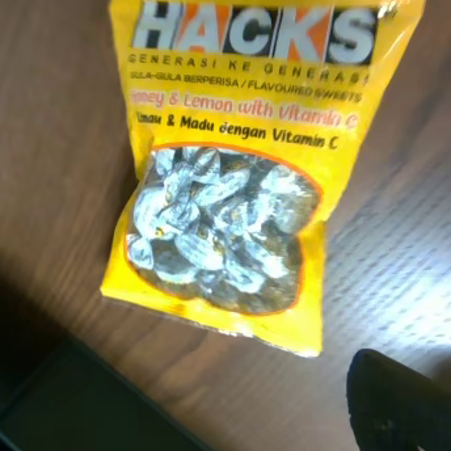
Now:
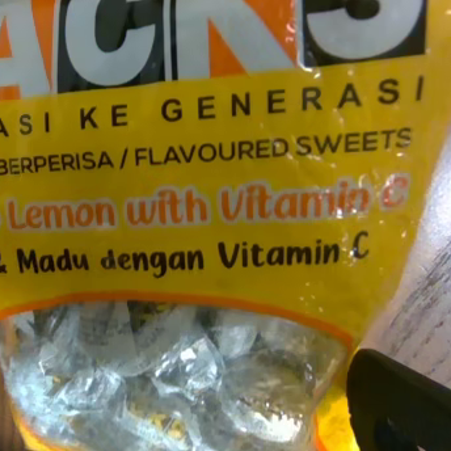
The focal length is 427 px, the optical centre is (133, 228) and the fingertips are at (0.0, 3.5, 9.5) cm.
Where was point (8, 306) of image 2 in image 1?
[169, 142]
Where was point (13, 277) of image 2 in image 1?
[176, 128]
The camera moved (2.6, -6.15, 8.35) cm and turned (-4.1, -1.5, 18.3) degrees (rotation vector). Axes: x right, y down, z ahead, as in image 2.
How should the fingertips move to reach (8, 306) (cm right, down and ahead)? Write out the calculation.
Same point in image 1: (169, 142)
Lens distortion: small
Without the rotation = (169, 142) rotated by (4.1, 1.5, -18.3) degrees = (147, 101)
Disparity in y = 101 − 306 = -205 px
Pixels from centre = 101 − 228 = -127 px
Depth = (focal length × move down − pixels from centre × move ahead) / disparity = (427 × (-6.15) − (-127) × 8.35) / (-205) = (-2626.05 − (-1060.45)) / (-205) = -1565.6 / (-205) = 7.6 cm
Right of the camera = (x − centre x) × depth / focal length = (8 − 133) × 7.6 / 427 = -2.2 cm
Down from the camera = (y − centre y) × depth / focal length = (306 − 228) × 7.6 / 427 = 1.4 cm
Offset = (right, down, depth) − fingertips = (-2.2, 1.4, 7.6) − (0.0, 3.5, 9.5) = (-2.2, -2.1, -1.9) cm
Is that point where the fingertips would close? no
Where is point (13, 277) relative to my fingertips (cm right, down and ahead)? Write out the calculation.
Same point in image 1: (176, 128)
Lens distortion: small
Without the rotation = (176, 128) rotated by (4.1, 1.5, -18.3) degrees = (149, 85)
Disparity in y = 85 − 277 = -192 px
Pixels from centre = 85 − 228 = -143 px
Depth = (focal length × move down − pixels from centre × move ahead) / disparity = (427 × (-6.15) − (-143) × 8.35) / (-192) = (-2626.05 − (-1194.05)) / (-192) = -1432 / (-192) = 7.5 cm
Right of the camera = (x − centre x) × depth / focal length = (13 − 133) × 7.5 / 427 = -2.1 cm
Down from the camera = (y − centre y) × depth / focal length = (277 − 228) × 7.5 / 427 = 0.9 cm
Offset = (right, down, depth) − fingertips = (-2.1, 0.9, 7.5) − (0.0, 3.5, 9.5) = (-2.1, -2.6, -2.0) cm
Is that point where the fingertips would close? no
